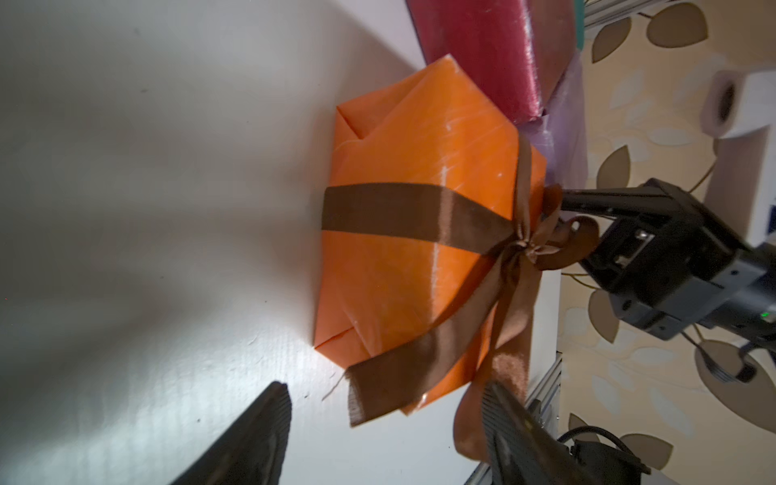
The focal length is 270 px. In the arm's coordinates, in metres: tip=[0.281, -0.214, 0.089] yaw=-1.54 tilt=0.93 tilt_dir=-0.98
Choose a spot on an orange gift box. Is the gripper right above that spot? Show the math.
Orange gift box: at (427, 132)
Going straight down, the gripper lands at: (360, 381)
Gap right in the picture ≈ 0.022 m
Gap up in the picture ≈ 0.090 m
Picture right, in the arm's axes = (cos(yaw), sin(yaw)) = (cos(-1.54), sin(-1.54)) = (0.031, -1.000)
Picture up, in the arm's axes = (-sin(yaw), cos(yaw)) = (1.000, 0.031)
Move = gap right · picture right + gap up · picture up = 0.022 · (0.031, -1.000) + 0.090 · (1.000, 0.031) = (0.091, -0.019) m
Target = tip + move = (0.281, -0.214) + (0.091, -0.019) = (0.372, -0.233) m
Distance to move = √(0.091² + (-0.019)²) = 0.093 m
Lined up (within 0.02 m)? 0.093 ≥ 0.02, so no
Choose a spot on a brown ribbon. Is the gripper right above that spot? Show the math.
Brown ribbon: at (427, 213)
Going straight down, the gripper lands at: (360, 381)
Gap right in the picture ≈ 0.021 m
Gap up in the picture ≈ 0.060 m
Picture right, in the arm's axes = (cos(yaw), sin(yaw)) = (cos(-1.54), sin(-1.54)) = (0.031, -1.000)
Picture up, in the arm's axes = (-sin(yaw), cos(yaw)) = (1.000, 0.031)
Move = gap right · picture right + gap up · picture up = 0.021 · (0.031, -1.000) + 0.060 · (1.000, 0.031) = (0.061, -0.019) m
Target = tip + move = (0.281, -0.214) + (0.061, -0.019) = (0.342, -0.233) m
Distance to move = √(0.061² + (-0.019)²) = 0.064 m
Lined up (within 0.02 m)? 0.064 ≥ 0.02, so no
